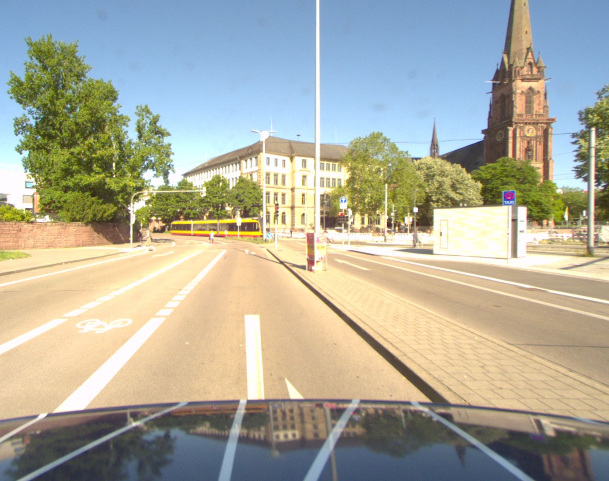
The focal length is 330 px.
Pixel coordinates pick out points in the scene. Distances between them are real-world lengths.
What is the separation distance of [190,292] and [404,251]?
19.2m

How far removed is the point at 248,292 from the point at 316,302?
217cm

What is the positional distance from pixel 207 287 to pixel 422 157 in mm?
72541

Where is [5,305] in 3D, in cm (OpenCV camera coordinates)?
(-721, 158, 688)

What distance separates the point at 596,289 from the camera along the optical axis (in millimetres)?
11246

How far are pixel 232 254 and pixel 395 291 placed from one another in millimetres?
14136

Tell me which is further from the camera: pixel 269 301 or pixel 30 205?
pixel 30 205

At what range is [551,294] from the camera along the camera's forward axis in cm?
1025

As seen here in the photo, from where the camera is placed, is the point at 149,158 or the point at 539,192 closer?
the point at 149,158

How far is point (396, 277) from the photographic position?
1234 cm

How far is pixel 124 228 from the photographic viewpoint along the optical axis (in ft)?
114

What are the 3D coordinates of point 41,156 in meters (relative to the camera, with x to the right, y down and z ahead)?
(-27.62, -8.83, 30.22)

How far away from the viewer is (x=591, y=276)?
45.8 feet

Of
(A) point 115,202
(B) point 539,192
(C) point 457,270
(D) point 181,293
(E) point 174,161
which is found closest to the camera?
(D) point 181,293

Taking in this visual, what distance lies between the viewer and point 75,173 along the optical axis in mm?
28556

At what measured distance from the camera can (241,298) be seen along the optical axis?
8082 mm

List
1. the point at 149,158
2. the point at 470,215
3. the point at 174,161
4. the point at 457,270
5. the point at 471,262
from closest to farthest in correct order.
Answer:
1. the point at 457,270
2. the point at 471,262
3. the point at 470,215
4. the point at 174,161
5. the point at 149,158

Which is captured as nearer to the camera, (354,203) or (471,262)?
(471,262)

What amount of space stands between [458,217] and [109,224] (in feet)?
100

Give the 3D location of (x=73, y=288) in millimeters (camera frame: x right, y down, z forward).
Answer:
(-7149, 1478, 9154)

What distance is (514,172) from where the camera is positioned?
87.7 meters

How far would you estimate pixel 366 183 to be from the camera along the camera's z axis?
2583 inches

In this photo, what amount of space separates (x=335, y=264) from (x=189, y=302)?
9.30m
